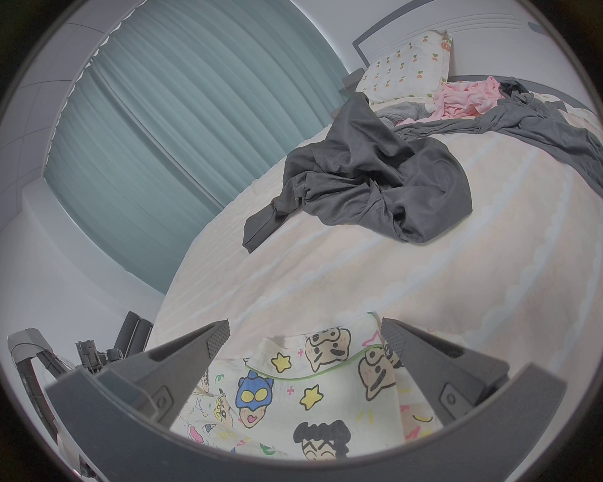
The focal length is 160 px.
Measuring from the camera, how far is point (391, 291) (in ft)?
0.473

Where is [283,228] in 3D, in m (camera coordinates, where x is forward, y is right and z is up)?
(0.354, -0.040, 0.029)

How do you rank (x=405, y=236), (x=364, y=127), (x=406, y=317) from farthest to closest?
(x=364, y=127) → (x=405, y=236) → (x=406, y=317)

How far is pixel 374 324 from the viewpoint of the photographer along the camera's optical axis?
0.126 metres

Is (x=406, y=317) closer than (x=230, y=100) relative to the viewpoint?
Yes

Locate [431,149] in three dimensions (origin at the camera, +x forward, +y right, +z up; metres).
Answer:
(0.155, 0.167, 0.118)

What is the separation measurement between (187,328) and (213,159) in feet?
4.401

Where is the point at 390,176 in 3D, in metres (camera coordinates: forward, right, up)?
(0.193, 0.120, 0.087)

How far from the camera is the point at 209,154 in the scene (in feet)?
3.822

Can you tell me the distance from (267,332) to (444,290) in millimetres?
209

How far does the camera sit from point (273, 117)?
1.134 metres

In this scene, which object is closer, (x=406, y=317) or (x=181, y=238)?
(x=406, y=317)

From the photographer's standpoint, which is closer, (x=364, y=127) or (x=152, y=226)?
(x=364, y=127)

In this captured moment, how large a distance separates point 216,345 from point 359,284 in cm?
14.6

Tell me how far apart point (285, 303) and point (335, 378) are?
118mm

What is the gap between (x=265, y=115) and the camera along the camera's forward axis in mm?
1109

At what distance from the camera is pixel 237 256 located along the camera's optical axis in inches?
16.63

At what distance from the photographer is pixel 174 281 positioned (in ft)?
2.650

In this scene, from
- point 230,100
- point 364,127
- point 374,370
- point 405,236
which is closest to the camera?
point 374,370

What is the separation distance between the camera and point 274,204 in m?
0.331

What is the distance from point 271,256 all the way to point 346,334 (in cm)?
21.4

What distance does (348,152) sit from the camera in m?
0.221
